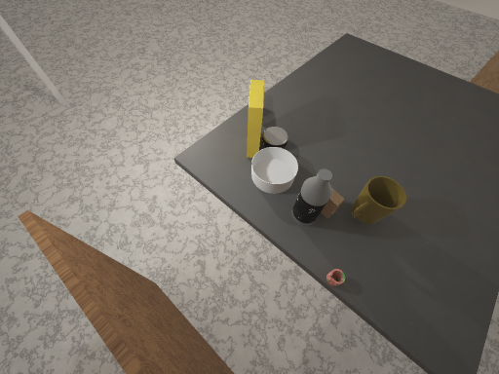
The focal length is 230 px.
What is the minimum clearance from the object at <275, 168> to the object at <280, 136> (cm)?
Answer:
about 3.1 cm
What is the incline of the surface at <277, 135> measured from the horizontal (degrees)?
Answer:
about 0°
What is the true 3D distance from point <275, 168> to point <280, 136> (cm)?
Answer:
about 11.4 cm
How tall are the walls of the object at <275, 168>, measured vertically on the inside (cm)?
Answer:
about 5.2 cm
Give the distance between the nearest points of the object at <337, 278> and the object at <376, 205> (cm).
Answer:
about 14.4 cm
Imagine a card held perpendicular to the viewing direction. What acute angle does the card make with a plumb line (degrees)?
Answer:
about 58°
